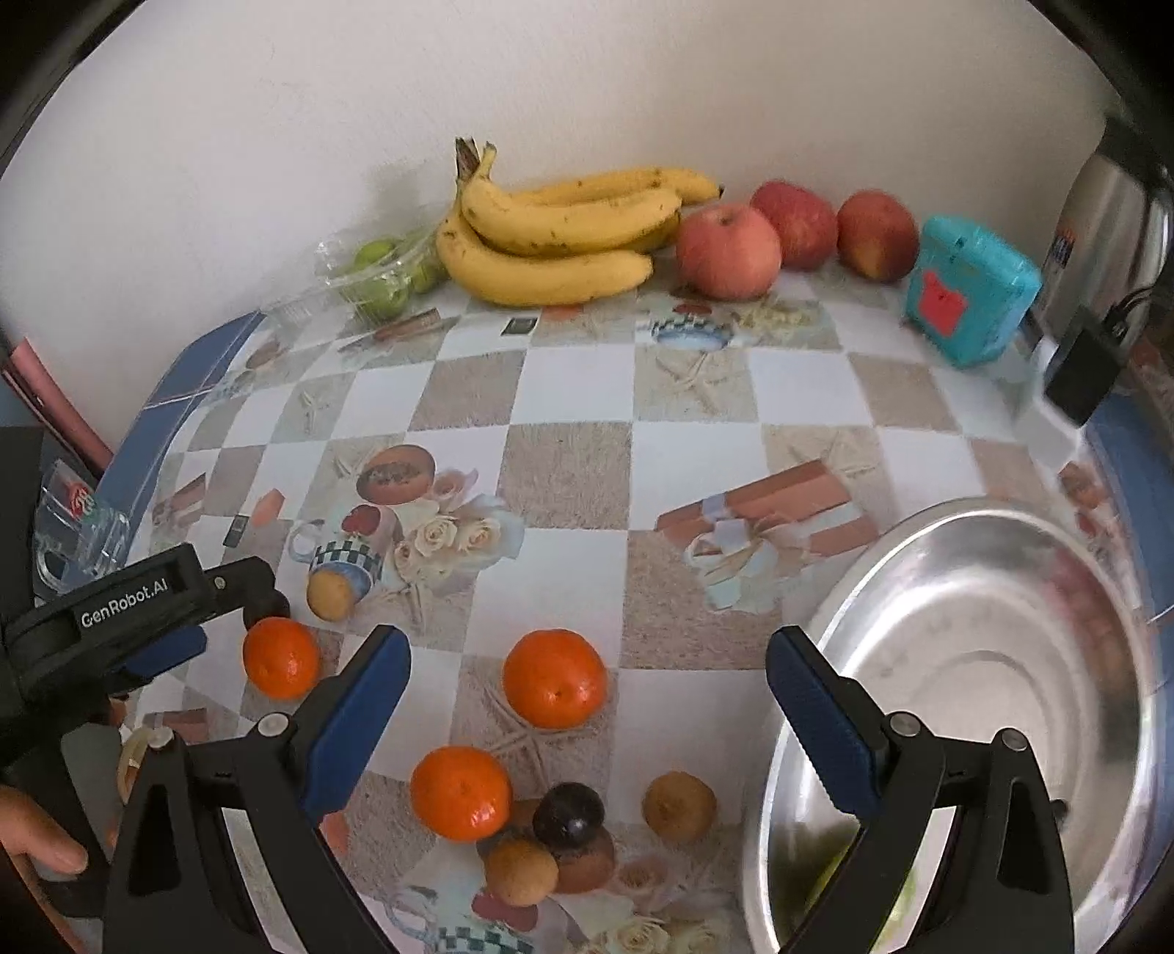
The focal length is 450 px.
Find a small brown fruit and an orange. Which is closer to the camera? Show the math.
Small brown fruit: at (679, 806), depth ~ 11.9 cm
Orange: at (552, 674), depth ~ 14.2 cm
Compare the depths: 11.9 < 14.2
Closer: small brown fruit
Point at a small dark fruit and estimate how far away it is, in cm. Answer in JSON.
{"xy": [569, 816], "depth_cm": 12.3}
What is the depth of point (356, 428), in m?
0.264
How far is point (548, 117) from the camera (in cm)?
28.2
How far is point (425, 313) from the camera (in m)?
0.326
